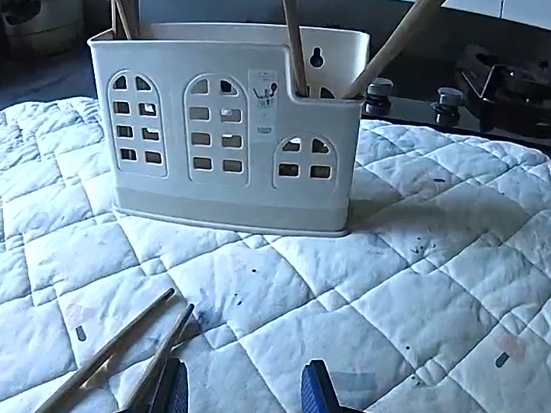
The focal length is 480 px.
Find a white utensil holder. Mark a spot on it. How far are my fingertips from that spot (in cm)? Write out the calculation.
Where the fingertips would meet: pixel (242, 386), depth ~ 12.9 cm
White utensil holder: pixel (212, 140), depth ~ 32.6 cm
Forward = object depth - fingertip depth = 32.6 - 12.9 = 19.7 cm
Right of the fingertips ~ -1.9 cm
Down from the fingertips ~ -11.6 cm
Straight-line distance = sqrt(forward**2 + right**2 + down**2) = sqrt(19.7**2 + (-1.9)**2 + (-11.6)**2) = 22.9 cm
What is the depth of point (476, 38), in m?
0.871
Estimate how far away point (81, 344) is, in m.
0.271
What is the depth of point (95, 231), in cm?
36.4
